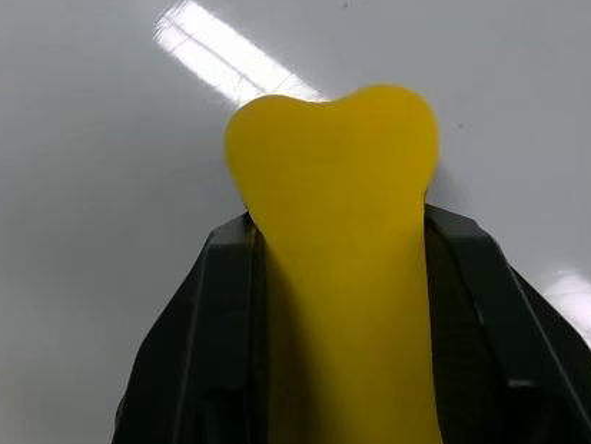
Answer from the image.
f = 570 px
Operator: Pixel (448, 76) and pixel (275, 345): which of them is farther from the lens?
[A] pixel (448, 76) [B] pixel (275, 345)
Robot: [A] pixel (448, 76)
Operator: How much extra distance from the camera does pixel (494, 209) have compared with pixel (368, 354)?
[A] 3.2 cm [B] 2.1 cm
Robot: [B] 2.1 cm
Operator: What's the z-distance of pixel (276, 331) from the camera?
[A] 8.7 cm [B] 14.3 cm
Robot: [A] 8.7 cm
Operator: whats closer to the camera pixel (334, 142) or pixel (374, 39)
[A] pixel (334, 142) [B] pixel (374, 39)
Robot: [A] pixel (334, 142)
